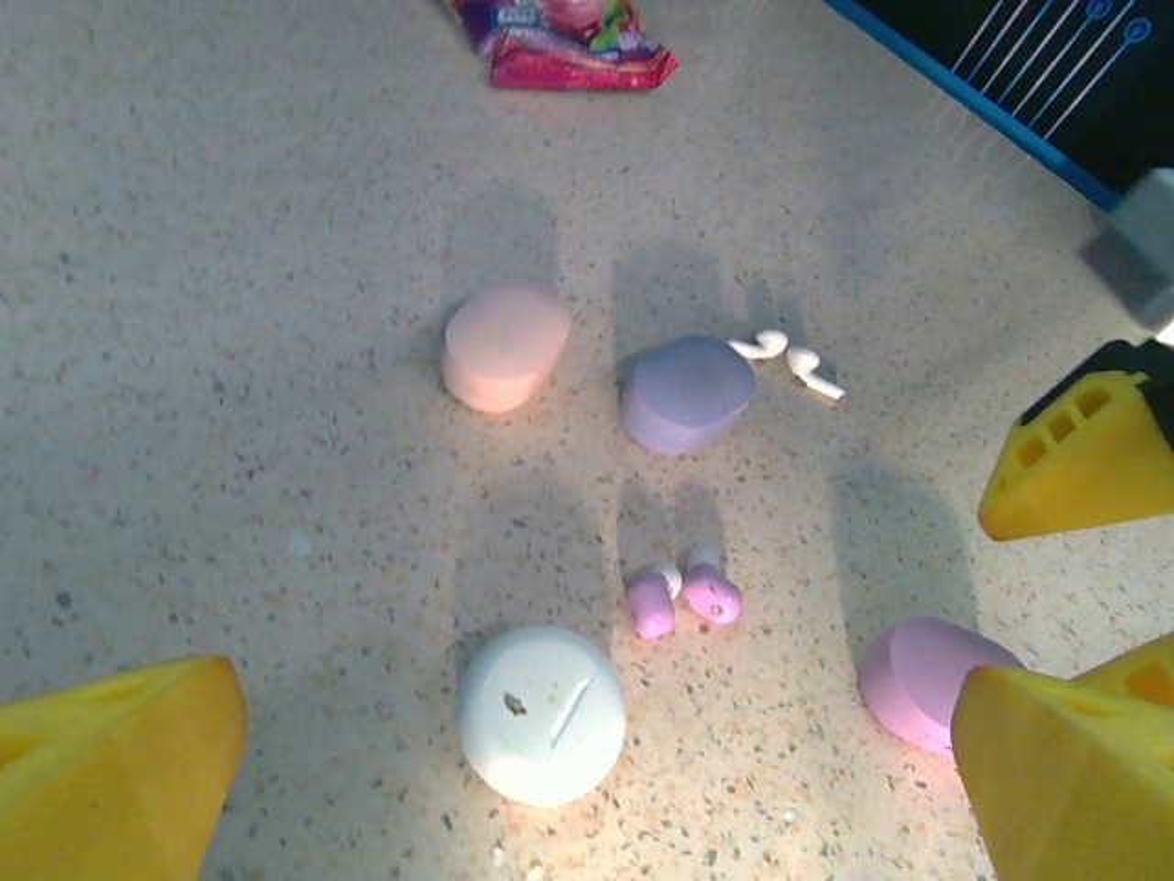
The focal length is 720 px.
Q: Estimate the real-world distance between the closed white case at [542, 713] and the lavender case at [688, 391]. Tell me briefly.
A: Around 5.3 inches, point to point.
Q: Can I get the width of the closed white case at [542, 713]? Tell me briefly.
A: 1.9 inches wide.
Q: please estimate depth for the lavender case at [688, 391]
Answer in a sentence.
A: That's 11.0 inches.
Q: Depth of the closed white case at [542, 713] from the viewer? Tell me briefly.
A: Maybe 7.7 inches.
